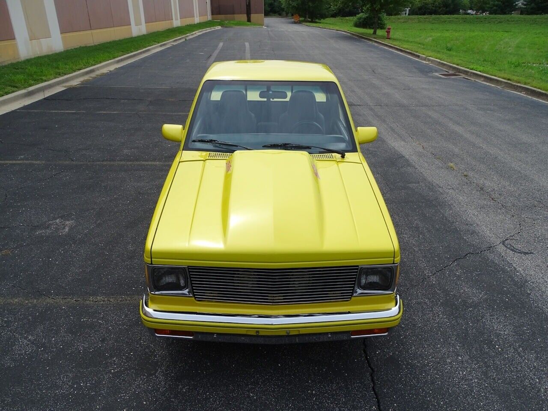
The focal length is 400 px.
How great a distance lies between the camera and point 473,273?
162 inches

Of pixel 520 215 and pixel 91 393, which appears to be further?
pixel 520 215

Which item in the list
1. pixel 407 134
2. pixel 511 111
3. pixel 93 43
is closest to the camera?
pixel 407 134

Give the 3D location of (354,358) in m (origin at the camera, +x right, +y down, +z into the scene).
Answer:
(0.61, 1.17, 3.07)

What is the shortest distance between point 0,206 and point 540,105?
12736 millimetres

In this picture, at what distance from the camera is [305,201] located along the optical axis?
2877 millimetres

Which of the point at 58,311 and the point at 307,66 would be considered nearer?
the point at 58,311

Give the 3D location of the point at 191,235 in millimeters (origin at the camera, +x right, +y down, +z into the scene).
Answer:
(-540, 195, 2645)

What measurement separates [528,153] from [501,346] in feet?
18.4

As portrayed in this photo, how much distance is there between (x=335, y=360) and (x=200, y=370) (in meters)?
1.00

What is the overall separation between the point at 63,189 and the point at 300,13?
66.1 m

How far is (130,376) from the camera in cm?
288

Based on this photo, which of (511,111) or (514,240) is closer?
(514,240)

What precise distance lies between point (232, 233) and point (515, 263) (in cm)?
331

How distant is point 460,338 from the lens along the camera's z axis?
3281mm

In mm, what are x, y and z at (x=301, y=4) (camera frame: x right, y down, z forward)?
(4196, -31027, 62281)

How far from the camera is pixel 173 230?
270 cm

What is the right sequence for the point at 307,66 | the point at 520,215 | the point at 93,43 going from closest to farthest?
1. the point at 307,66
2. the point at 520,215
3. the point at 93,43

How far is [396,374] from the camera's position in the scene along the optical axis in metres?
2.94

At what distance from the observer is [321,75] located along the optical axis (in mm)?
4129

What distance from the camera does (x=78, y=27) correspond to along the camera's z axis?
18.5 m

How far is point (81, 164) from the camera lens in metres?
6.58

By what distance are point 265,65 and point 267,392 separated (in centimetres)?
319
